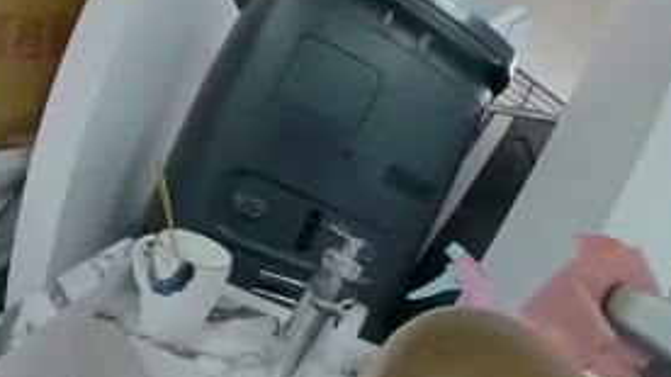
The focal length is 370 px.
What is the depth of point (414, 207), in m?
0.722
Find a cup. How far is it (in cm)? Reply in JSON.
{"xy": [181, 288], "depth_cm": 30.7}
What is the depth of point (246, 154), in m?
0.604
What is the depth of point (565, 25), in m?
4.833
